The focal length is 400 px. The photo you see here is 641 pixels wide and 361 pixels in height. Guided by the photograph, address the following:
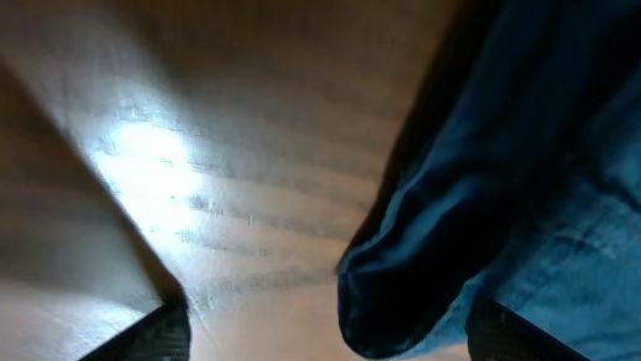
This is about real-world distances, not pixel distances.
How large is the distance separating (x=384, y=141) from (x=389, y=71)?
16 mm

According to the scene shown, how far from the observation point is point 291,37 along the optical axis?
63mm

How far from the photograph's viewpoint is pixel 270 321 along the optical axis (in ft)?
0.37

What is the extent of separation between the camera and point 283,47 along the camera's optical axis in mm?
64

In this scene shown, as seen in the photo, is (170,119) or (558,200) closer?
(170,119)

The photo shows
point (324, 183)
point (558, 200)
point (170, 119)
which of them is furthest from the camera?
point (558, 200)

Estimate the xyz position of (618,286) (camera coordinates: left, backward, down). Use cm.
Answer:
(-11.2, -14.5, 4.0)

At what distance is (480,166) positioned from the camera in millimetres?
95

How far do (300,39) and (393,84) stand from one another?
0.02m

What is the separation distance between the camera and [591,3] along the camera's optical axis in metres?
0.08

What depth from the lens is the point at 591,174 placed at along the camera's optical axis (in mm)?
106

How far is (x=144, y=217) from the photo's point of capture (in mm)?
76

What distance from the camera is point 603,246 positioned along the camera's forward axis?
125mm

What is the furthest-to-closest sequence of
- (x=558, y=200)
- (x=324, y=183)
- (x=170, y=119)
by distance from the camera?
(x=558, y=200) > (x=324, y=183) > (x=170, y=119)

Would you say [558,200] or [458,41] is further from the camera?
[558,200]

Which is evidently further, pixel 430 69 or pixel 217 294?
pixel 217 294

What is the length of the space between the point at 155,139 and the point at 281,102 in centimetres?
2.2

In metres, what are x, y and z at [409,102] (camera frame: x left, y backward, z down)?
(-0.018, -0.080, -0.016)

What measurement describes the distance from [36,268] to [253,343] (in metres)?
0.06

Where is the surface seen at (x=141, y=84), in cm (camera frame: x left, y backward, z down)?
(2.7, -6.0, -1.4)

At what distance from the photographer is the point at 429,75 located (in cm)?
7.7

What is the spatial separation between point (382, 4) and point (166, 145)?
1.69 inches
